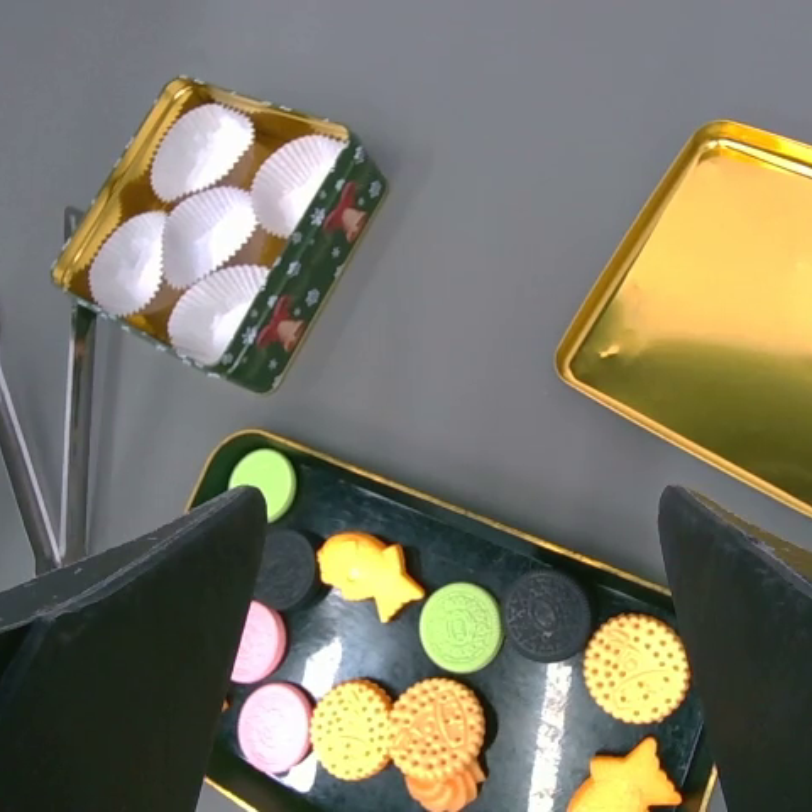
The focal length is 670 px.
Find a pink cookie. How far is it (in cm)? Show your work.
Position in the image: (276, 714)
Edges: (274, 684), (274, 772)
Span in the image = 772 - 684 = 88 px
Actual span: about 4.4 cm
Depth = focal length * actual span / span in the image = 670 * 4.4 / 88 = 33.5 cm
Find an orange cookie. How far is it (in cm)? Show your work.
Position in the image: (636, 669)
Edges: (599, 631), (675, 707)
Span in the image = sqrt((675 - 599)^2 + (707 - 631)^2) = 107 px
Actual span: about 4.7 cm
Depth = focal length * actual span / span in the image = 670 * 4.7 / 107 = 29.4 cm
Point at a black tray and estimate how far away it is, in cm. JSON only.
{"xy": [547, 726], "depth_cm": 32.2}
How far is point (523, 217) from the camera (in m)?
0.404
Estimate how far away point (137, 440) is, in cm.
45.0
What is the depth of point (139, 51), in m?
0.559
